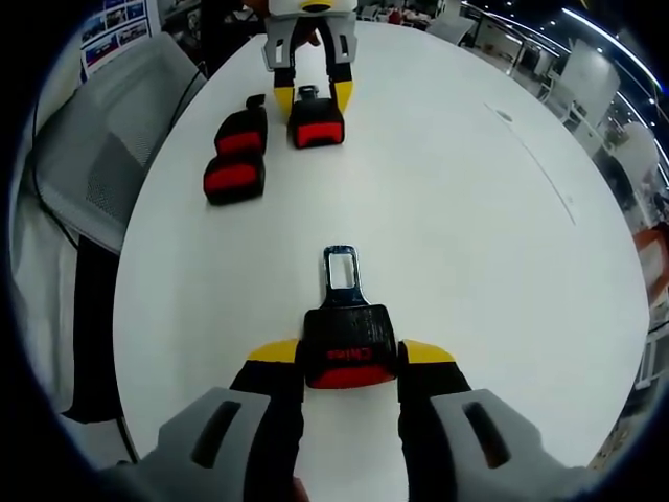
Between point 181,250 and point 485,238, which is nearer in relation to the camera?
point 181,250

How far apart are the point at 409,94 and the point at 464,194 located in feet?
0.716

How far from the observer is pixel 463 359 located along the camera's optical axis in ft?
0.412

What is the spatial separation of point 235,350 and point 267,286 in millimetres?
50

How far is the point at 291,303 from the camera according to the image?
0.139m

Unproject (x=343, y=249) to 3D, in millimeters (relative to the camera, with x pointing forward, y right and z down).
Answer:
(151, 2, -1)

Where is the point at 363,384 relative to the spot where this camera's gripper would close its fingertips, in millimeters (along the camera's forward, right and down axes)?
(-23, 8, 10)

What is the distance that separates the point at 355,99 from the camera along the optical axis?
0.877ft

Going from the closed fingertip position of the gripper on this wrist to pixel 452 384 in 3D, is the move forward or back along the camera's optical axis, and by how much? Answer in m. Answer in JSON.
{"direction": "back", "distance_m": 0.062}

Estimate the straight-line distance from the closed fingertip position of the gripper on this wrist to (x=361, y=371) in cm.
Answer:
2.4

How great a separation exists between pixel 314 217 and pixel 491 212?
181 millimetres

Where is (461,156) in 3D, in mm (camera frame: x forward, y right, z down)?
(230, 152, -118)

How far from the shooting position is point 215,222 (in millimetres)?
164

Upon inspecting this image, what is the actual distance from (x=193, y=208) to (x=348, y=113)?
0.214 metres

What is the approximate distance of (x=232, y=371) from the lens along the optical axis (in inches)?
4.50

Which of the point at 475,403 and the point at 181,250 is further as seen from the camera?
the point at 181,250

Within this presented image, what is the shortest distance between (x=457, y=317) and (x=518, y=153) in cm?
33.5

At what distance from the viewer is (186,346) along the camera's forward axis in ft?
0.383

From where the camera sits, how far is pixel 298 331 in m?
0.131

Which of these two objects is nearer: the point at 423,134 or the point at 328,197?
the point at 328,197

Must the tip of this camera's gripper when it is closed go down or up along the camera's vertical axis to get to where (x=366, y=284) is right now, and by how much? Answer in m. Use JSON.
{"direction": "up", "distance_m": 0.038}

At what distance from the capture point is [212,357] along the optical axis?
0.117m

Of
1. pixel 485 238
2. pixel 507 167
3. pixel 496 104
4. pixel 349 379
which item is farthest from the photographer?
pixel 496 104

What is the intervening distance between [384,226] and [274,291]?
0.314 ft

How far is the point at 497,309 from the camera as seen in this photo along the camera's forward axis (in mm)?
144

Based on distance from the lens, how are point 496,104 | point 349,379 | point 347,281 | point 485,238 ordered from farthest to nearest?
point 496,104 > point 485,238 > point 347,281 > point 349,379

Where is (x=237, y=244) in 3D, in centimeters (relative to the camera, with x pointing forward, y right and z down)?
(15.6, -7.8, -0.5)
